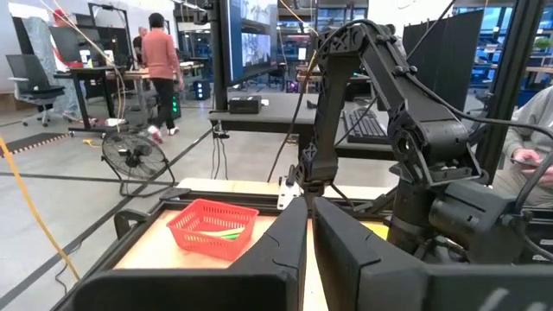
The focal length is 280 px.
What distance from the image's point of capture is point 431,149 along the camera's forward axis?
300 millimetres

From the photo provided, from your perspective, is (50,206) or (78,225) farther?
(50,206)

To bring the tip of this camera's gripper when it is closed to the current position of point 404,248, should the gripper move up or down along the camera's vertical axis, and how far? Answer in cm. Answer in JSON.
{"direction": "down", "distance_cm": 9.2}

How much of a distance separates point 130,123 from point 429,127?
4365 millimetres

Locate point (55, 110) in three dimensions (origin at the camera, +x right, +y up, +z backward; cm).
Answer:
(-319.8, 69.0, -396.5)

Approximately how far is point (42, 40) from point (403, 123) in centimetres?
496.4

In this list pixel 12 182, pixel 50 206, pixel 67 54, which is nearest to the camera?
pixel 50 206

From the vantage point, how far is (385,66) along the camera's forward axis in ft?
1.197

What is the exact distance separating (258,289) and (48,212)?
2.802 metres

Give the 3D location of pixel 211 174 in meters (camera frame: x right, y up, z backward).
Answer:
(-0.671, -0.166, -2.786)

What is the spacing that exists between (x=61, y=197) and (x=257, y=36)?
2289mm

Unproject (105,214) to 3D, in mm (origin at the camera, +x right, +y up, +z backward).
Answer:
(-1328, -433, -2130)

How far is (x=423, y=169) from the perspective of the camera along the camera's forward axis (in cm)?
29.7

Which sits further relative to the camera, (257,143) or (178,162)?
(257,143)

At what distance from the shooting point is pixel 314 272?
1.638 feet

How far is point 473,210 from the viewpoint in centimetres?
26.8

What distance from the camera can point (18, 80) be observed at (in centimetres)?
363.8

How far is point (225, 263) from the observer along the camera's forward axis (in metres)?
0.519

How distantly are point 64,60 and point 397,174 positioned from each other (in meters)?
4.393

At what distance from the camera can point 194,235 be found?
52.9 cm

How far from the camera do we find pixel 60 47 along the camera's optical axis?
3.447 meters

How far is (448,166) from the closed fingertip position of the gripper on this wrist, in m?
0.278

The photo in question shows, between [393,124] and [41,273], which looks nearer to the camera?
[393,124]

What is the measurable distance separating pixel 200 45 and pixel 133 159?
3.481 meters

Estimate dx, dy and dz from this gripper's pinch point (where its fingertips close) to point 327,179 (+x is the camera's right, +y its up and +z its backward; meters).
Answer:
(0.101, -0.028, -0.525)

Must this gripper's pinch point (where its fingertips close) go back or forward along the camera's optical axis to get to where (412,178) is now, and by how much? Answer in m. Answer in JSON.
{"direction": "forward", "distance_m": 0.205}

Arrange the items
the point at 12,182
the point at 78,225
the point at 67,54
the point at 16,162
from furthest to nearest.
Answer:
1. the point at 67,54
2. the point at 16,162
3. the point at 12,182
4. the point at 78,225
